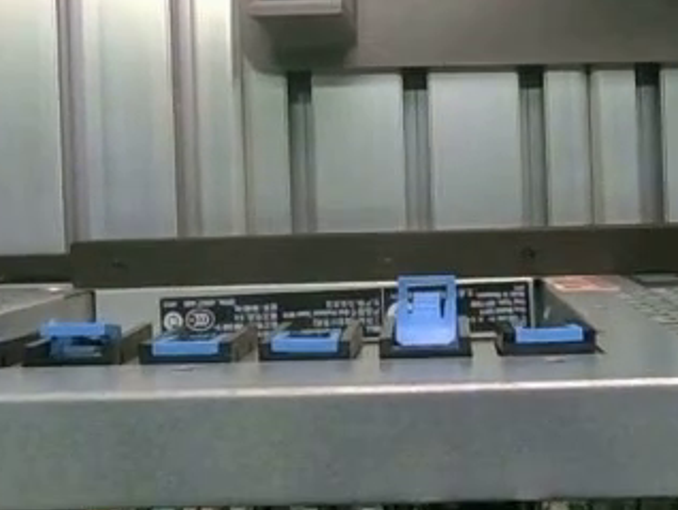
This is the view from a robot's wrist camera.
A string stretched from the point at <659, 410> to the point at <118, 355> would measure 8.7 cm.
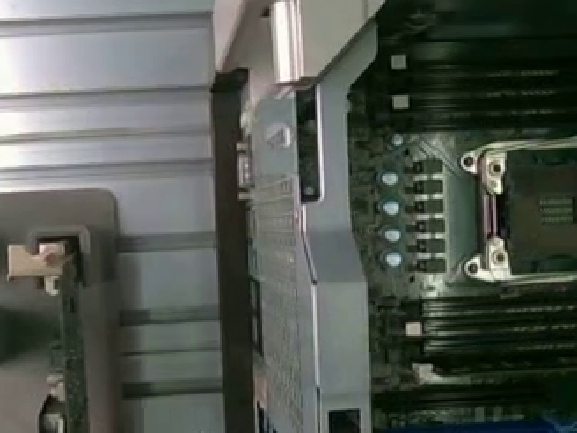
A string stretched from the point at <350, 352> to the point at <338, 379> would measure 0.9 cm.
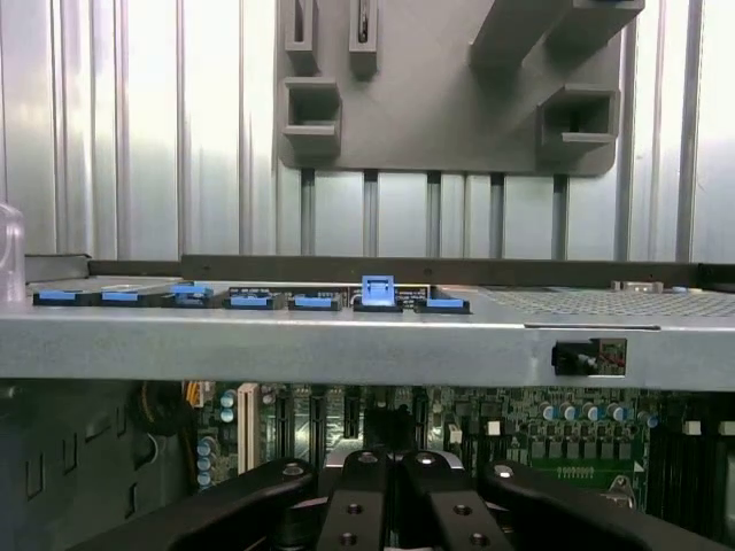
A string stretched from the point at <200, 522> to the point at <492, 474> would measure 6.1 cm.
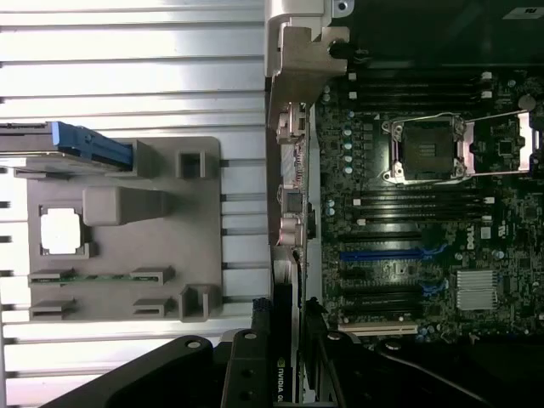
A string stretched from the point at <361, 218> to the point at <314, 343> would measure 26.6 cm.
